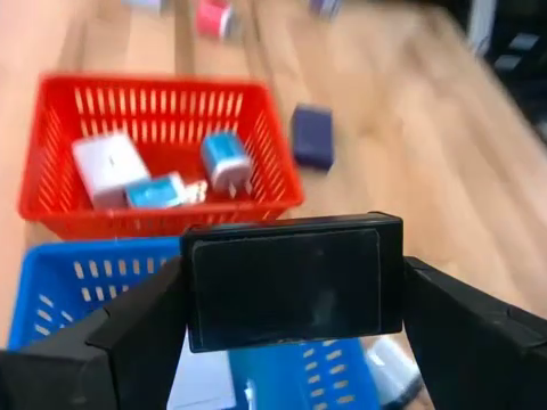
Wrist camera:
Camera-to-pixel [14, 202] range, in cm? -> 23.6
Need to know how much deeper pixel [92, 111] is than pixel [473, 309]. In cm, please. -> 18.1
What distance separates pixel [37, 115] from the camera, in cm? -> 20.9
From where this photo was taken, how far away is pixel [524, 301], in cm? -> 29.4
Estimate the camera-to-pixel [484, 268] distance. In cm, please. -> 30.3
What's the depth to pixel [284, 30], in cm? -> 43.8
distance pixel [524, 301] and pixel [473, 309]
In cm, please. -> 27.7
